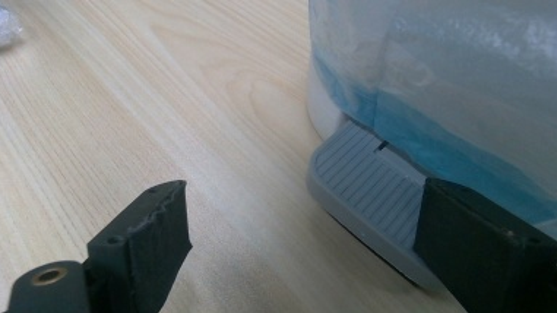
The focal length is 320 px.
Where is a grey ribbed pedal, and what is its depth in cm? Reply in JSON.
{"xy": [364, 183], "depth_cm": 11.6}
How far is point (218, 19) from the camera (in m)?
0.223
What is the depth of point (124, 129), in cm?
15.4
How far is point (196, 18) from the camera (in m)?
0.222
